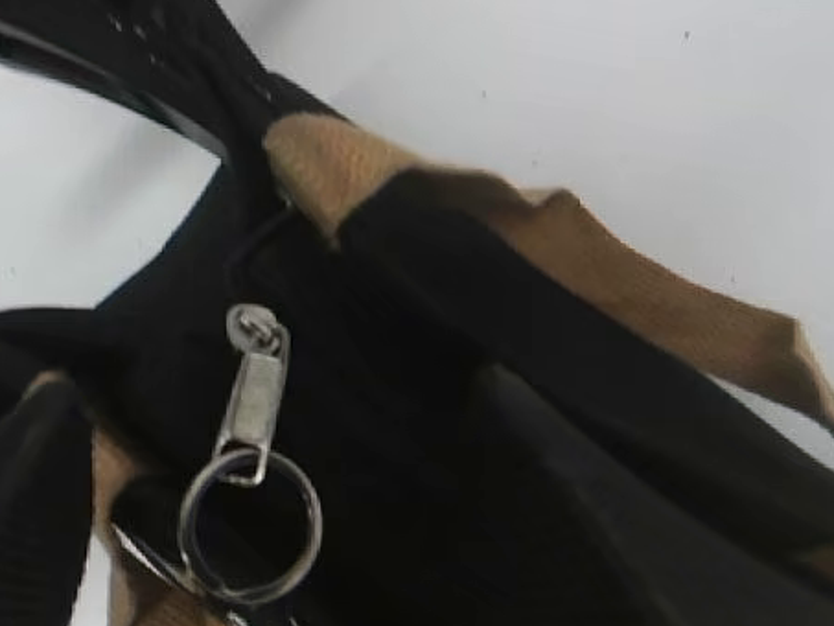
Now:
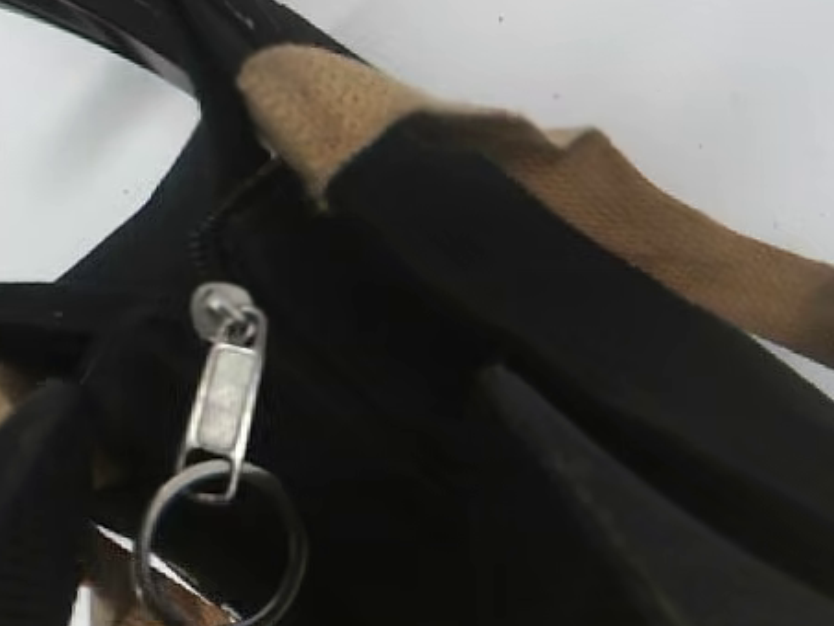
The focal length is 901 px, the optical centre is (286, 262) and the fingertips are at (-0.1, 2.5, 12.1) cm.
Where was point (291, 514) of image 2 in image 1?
[309, 492]
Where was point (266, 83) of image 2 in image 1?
[287, 144]
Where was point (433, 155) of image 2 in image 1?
[425, 206]
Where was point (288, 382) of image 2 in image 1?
[304, 390]
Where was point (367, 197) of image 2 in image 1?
[372, 238]
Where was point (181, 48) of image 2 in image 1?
[213, 115]
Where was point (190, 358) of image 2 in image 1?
[224, 365]
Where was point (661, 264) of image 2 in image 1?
[626, 311]
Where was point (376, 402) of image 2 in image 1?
[380, 402]
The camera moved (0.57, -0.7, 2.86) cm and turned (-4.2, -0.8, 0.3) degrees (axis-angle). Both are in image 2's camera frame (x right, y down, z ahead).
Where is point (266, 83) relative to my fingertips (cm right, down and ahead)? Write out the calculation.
Same point in image 1: (287, 144)
Lens distortion: small
Without the rotation = (287, 144) rotated by (4.2, 0.8, -0.3) degrees = (299, 76)
Parallax in x = 299 - 266 = 33 px
Pixels from centre = 299 - 286 = 13 px
Depth = (focal length · move right - pixels from centre · move ahead) / parallax = (901 · 0.57 - 13 · 2.86) / 33 = (513.57 - 37.18) / 33 = 476.39 / 33 = 14.4 cm
Right of the camera = (x - centre x) · depth / focal length = (266 - 286) · 14.4 / 901 = -0.3 cm
Down from the camera = (y - centre y) · depth / focal length = (83 - 262) · 14.4 / 901 = -2.9 cm
Offset = (right, down, depth) - fingertips = (-0.3, -2.9, 14.4) - (-0.1, 2.5, 12.1) = (-0.2, -5.4, 2.3) cm
Between the fingers? no
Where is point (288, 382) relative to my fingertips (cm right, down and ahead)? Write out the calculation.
Same point in image 1: (304, 390)
Lens distortion: small
Without the rotation = (304, 390) rotated by (4.2, 0.8, -0.3) degrees = (317, 323)
Parallax in y = 323 - 382 = -59 px
Pixels from centre = 323 - 262 = 61 px
Depth = (focal length · move down - pixels from centre · move ahead) / parallax = (901 · (-0.7) - 61 · 2.86) / (-59) = (-630.7 - 174.46) / (-59) = -805.16 / (-59) = 13.6 cm
Right of the camera = (x - centre x) · depth / focal length = (288 - 286) · 13.6 / 901 = 0.0 cm
Down from the camera = (y - centre y) · depth / focal length = (382 - 262) · 13.6 / 901 = 1.8 cm
Offset = (right, down, depth) - fingertips = (0.0, 1.8, 13.6) - (-0.1, 2.5, 12.1) = (0.1, -0.7, 1.5) cm
Between the fingers? no
